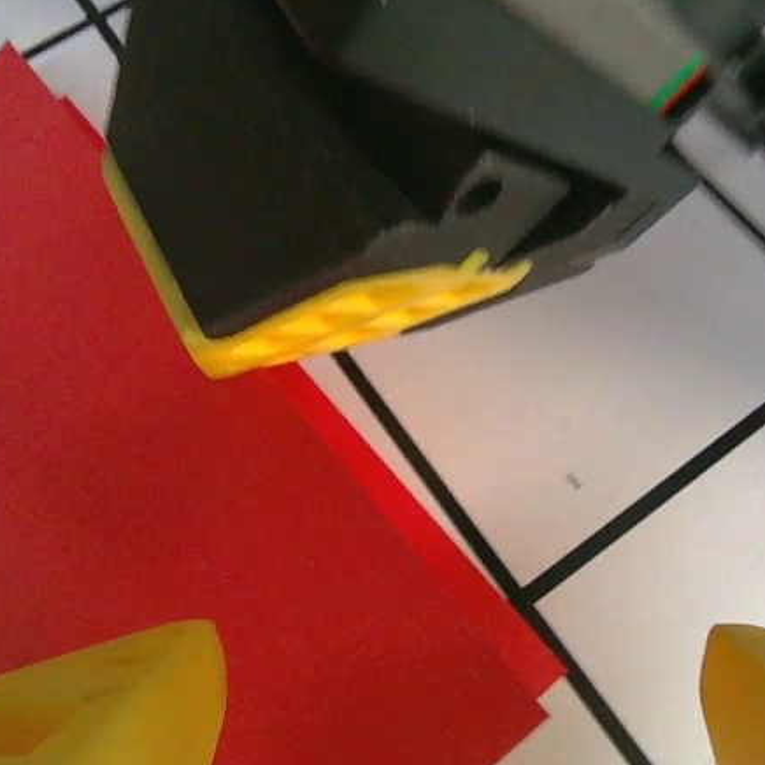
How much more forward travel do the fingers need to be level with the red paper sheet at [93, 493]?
roughly 6.0 cm
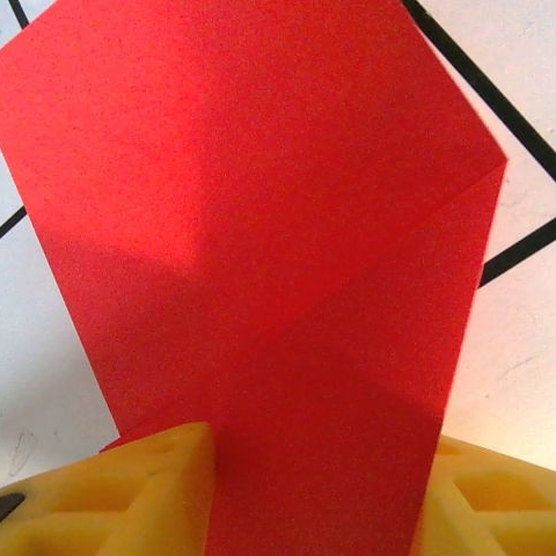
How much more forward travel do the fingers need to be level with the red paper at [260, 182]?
roughly 3.4 cm
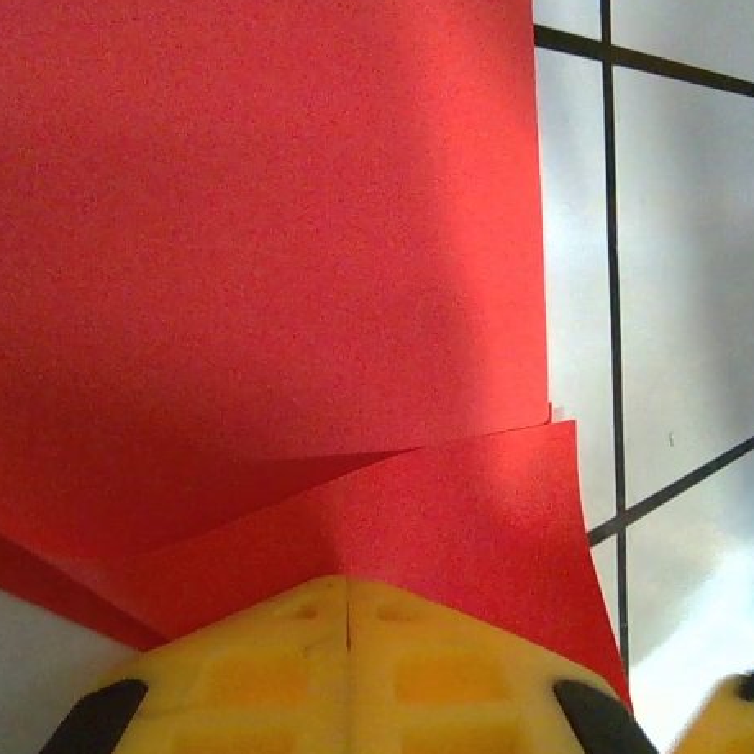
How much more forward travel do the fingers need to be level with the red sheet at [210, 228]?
roughly 1.0 cm
